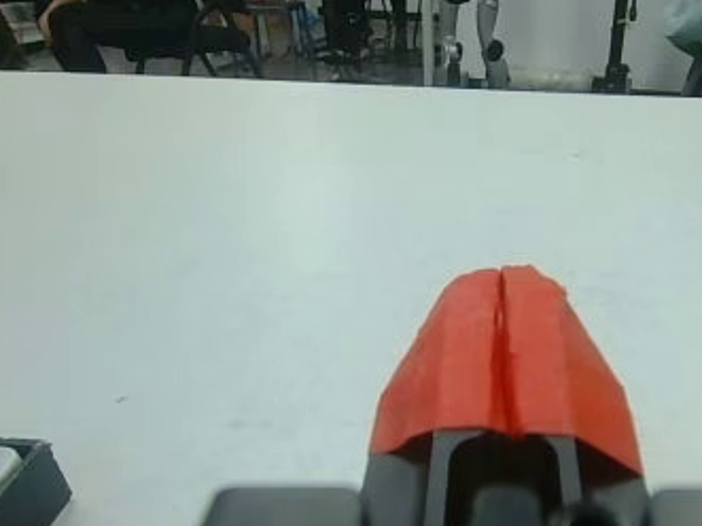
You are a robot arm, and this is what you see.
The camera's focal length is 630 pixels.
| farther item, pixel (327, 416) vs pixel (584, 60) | pixel (584, 60) |
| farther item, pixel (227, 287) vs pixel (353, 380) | pixel (227, 287) |
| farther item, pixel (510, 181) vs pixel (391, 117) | pixel (391, 117) |
